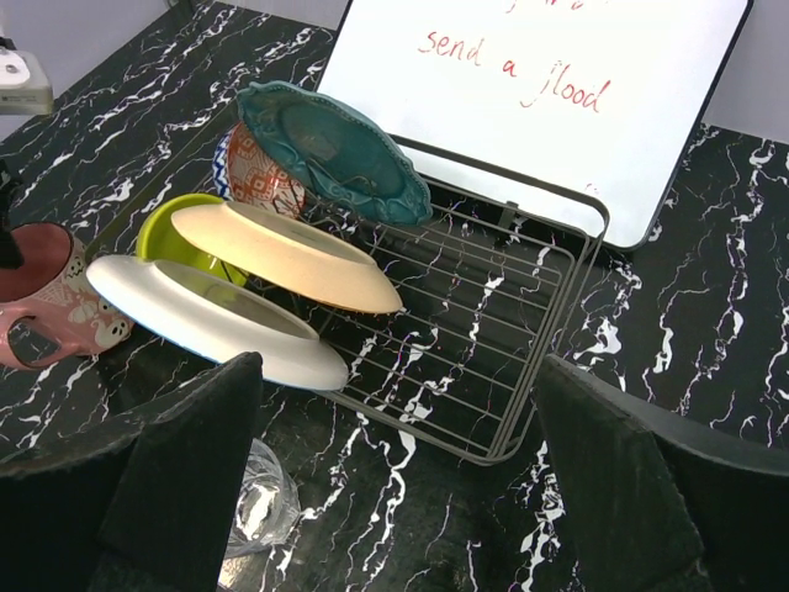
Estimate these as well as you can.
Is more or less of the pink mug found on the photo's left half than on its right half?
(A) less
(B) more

B

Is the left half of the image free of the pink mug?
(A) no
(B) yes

A

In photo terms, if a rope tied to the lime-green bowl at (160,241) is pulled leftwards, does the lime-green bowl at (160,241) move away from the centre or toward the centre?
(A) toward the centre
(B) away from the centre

B

